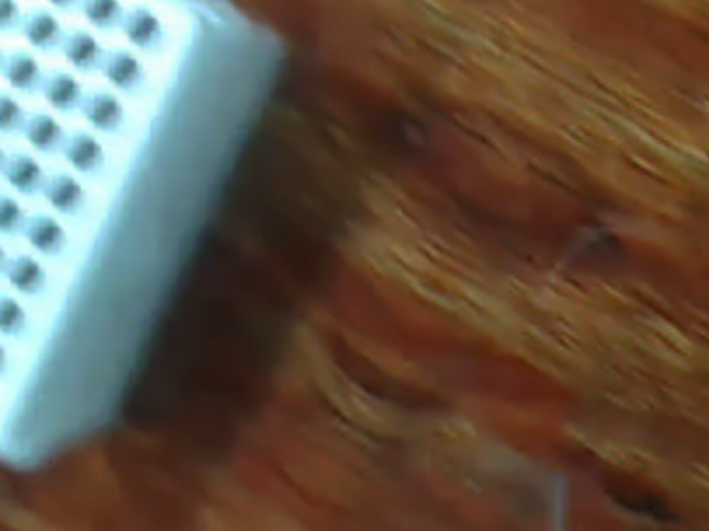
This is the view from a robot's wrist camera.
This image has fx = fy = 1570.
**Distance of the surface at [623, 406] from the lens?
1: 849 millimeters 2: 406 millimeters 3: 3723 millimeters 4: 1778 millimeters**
2: 406 millimeters

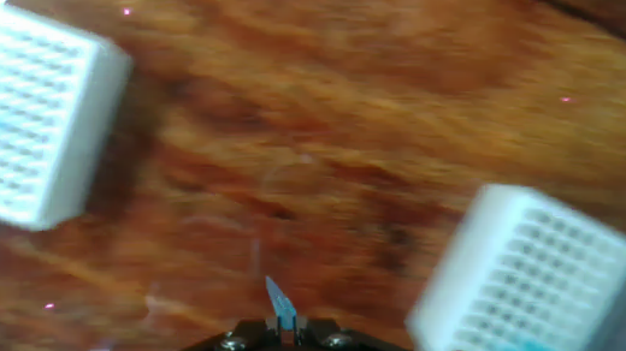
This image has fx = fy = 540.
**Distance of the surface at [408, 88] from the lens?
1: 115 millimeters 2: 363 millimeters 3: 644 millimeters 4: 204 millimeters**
2: 363 millimeters

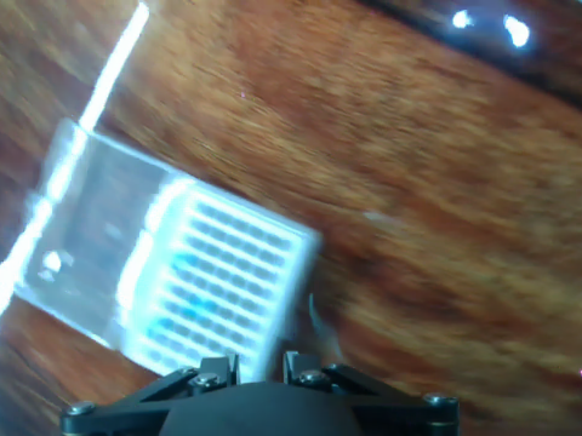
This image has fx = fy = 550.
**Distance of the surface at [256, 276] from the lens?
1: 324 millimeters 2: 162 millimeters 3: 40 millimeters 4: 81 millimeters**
1: 324 millimeters

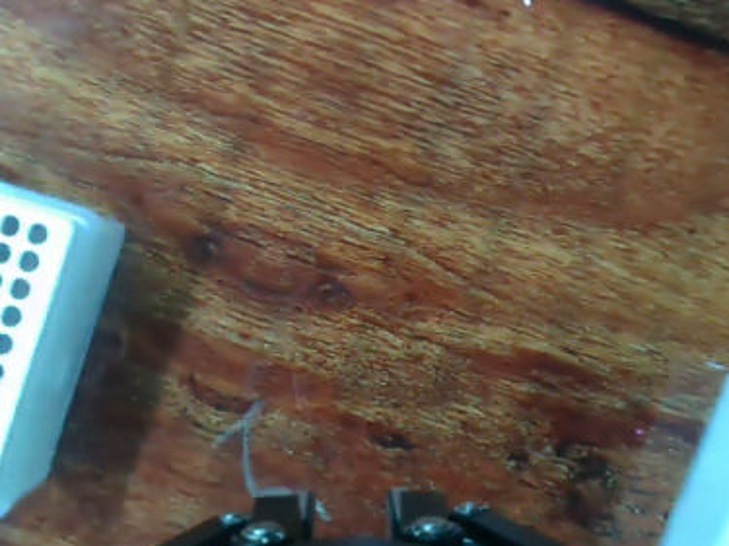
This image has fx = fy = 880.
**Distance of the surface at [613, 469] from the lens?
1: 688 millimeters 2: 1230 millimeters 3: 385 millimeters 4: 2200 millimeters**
3: 385 millimeters

